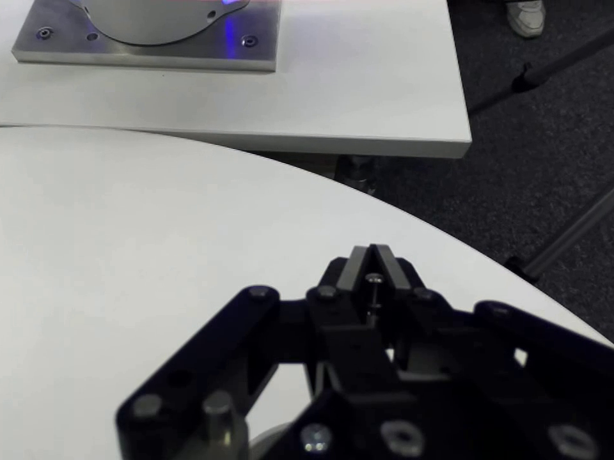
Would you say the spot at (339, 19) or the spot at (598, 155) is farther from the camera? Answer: spot at (598, 155)
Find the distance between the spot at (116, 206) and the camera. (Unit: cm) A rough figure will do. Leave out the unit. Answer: 34
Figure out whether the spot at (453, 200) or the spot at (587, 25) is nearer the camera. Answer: spot at (453, 200)
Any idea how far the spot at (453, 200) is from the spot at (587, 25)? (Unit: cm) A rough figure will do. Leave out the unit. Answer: 88
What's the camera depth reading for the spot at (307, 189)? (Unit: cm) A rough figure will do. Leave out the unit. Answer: 35
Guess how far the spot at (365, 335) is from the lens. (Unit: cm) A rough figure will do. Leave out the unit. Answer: 10
